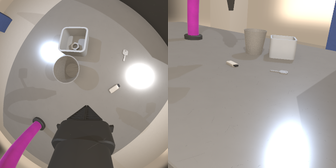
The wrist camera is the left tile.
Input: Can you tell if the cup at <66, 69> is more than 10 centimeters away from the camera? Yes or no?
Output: yes
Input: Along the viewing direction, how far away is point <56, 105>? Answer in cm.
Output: Looking through the camera, point <56, 105> is about 36.8 centimeters away.
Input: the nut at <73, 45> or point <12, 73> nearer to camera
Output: Between the nut at <73, 45> and point <12, 73>, the one more in the foreground is the nut at <73, 45>.
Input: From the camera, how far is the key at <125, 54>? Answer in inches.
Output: From where the picture was taken, the key at <125, 54> is about 11.8 inches away.
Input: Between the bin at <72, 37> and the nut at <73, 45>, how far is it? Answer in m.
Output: The real-world distance between the nut at <73, 45> and the bin at <72, 37> is approximately 0.044 meters.
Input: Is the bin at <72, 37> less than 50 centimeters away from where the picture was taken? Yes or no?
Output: yes
